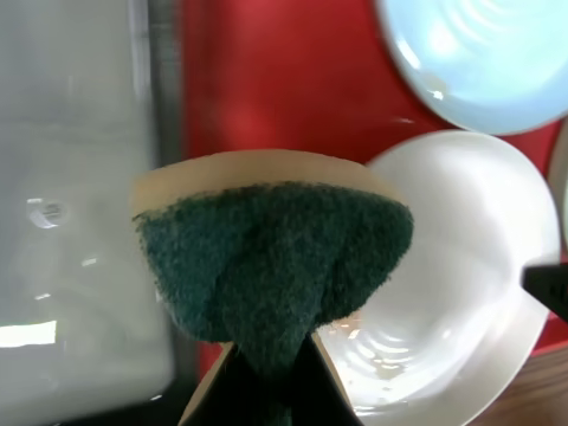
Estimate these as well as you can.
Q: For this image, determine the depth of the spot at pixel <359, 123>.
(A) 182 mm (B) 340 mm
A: A
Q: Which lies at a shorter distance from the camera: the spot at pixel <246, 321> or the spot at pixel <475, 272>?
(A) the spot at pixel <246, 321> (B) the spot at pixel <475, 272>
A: A
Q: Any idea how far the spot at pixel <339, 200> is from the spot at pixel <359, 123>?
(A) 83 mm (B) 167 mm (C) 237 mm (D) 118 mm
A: D
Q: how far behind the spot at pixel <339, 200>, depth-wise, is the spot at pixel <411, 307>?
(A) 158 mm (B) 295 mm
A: A
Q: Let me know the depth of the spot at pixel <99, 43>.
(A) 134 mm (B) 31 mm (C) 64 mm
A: A
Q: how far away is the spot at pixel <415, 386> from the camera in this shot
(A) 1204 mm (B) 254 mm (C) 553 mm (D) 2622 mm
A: B
